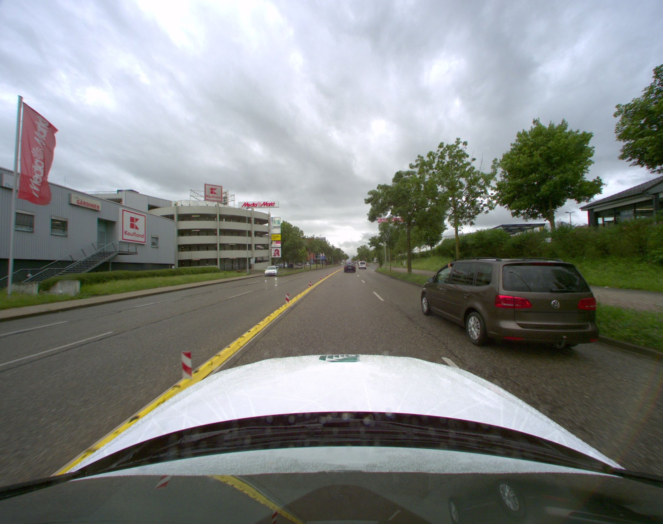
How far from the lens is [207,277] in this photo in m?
27.3

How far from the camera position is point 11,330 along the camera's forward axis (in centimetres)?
725

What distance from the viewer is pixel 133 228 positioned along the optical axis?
3168 centimetres

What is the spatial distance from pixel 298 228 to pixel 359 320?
215 ft

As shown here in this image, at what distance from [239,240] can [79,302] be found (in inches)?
1574

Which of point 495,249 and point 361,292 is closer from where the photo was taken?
point 361,292

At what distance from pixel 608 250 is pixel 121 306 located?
84.2 ft

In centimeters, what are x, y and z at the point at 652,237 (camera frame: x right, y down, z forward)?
(1555, -114, 1220)

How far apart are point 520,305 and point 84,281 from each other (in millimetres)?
24633

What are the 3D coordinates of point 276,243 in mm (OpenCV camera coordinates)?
(-14677, -4039, 60747)

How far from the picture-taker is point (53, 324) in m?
7.82

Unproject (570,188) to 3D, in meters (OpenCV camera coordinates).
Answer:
(19.80, -6.04, 20.98)

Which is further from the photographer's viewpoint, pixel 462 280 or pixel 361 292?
pixel 361 292

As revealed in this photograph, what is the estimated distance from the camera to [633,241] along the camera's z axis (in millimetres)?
12566

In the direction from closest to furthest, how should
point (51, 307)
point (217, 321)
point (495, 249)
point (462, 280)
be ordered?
point (462, 280)
point (217, 321)
point (51, 307)
point (495, 249)

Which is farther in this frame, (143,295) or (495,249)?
(495,249)

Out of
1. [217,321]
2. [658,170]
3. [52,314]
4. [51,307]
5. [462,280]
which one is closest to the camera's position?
[462,280]

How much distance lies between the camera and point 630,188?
24.5 meters

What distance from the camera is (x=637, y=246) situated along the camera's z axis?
12.5 metres

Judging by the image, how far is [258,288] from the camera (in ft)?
53.6

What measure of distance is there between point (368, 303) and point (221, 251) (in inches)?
1828

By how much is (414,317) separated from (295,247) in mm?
37449

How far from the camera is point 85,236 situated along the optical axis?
25825 millimetres
